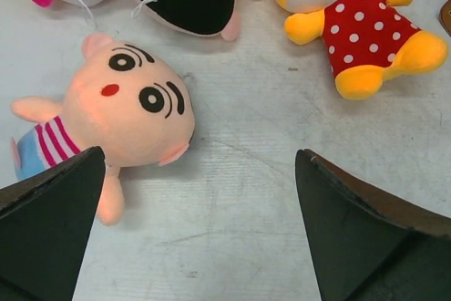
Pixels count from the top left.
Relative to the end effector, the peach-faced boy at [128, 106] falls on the left.
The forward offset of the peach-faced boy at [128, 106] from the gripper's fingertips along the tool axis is 0.099 metres.
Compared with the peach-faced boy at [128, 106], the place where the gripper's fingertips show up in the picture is lower.
